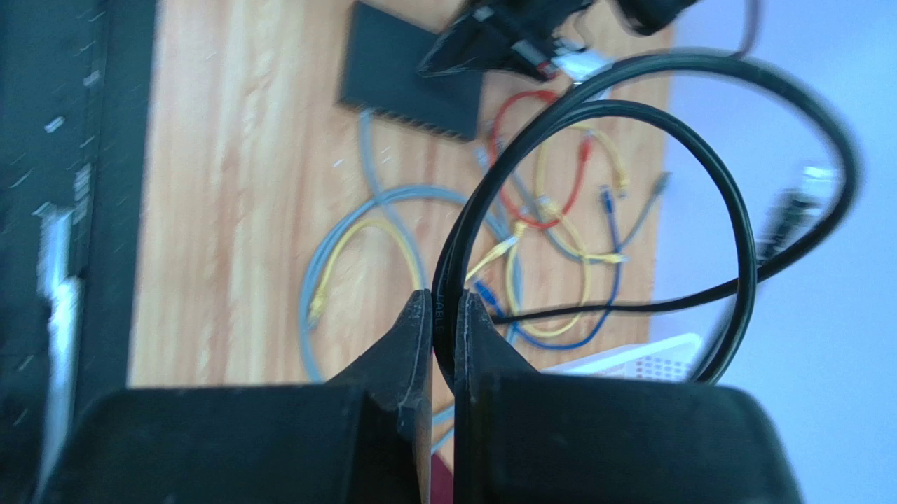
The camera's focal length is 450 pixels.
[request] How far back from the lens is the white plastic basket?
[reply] roughly 66.1 centimetres
